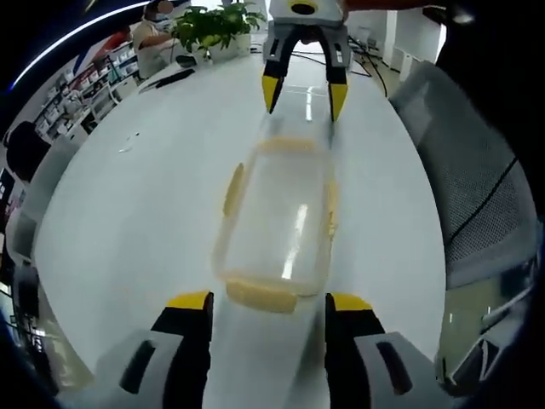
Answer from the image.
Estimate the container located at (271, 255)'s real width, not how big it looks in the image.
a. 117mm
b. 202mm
a

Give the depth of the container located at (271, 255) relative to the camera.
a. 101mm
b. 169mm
b

